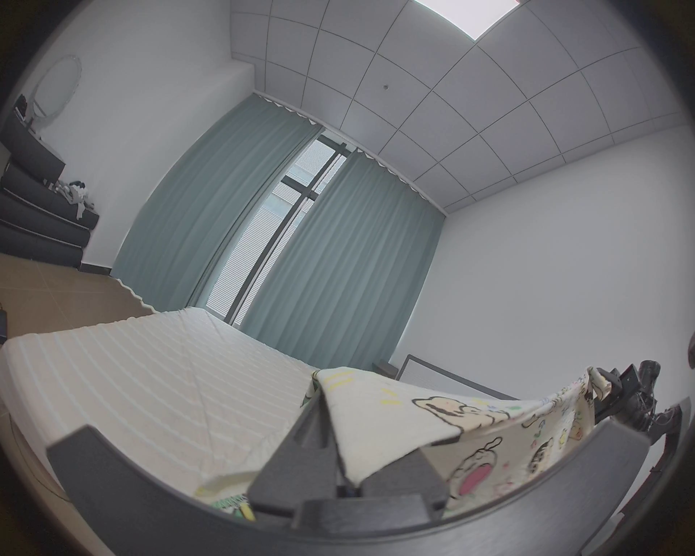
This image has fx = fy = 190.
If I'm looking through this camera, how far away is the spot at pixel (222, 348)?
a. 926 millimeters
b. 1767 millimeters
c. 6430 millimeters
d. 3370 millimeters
a
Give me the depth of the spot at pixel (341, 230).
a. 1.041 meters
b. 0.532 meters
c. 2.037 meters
c
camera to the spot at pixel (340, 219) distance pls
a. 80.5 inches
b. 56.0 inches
a
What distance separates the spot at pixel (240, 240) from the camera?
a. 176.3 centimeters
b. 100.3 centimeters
a
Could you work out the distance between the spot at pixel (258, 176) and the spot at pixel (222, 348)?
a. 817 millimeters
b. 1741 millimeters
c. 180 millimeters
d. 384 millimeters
b
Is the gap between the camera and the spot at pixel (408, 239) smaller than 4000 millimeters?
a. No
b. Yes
b
